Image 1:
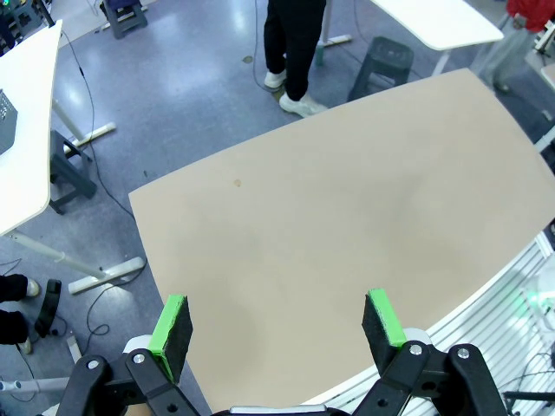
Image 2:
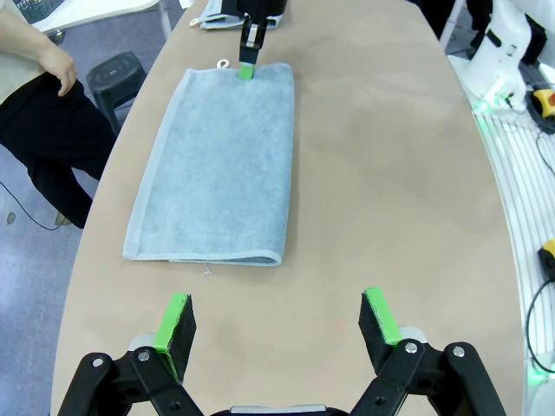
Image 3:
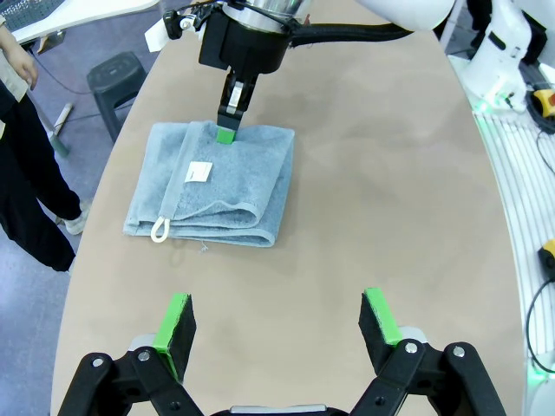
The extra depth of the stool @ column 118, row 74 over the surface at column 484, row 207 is 0.83 m.
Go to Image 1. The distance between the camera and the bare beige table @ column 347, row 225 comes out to 0.69 m.
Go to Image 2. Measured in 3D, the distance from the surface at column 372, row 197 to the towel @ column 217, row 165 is 0.21 m.
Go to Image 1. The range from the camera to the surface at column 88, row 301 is 1.49 m.
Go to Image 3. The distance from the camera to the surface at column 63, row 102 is 1.80 m.
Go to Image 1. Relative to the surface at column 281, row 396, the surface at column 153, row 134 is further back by 1.34 m.
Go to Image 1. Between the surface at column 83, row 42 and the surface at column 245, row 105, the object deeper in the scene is the surface at column 83, row 42.
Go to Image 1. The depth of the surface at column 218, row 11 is 2.43 m.
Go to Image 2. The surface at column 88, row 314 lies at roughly 0.32 m from the camera.
